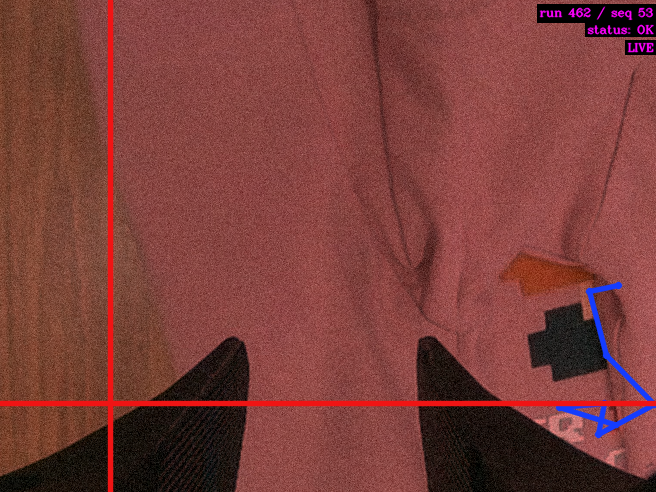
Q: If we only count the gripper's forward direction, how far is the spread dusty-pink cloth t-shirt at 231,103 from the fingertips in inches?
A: 3.6 inches
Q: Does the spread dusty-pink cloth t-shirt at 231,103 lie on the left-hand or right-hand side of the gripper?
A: left
